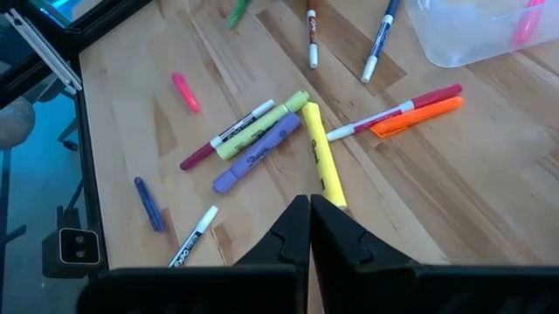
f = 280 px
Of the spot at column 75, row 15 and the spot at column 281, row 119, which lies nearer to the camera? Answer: the spot at column 281, row 119
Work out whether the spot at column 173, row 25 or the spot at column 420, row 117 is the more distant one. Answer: the spot at column 173, row 25
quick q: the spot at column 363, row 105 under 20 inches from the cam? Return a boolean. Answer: true
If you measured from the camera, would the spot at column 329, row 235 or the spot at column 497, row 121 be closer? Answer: the spot at column 329, row 235
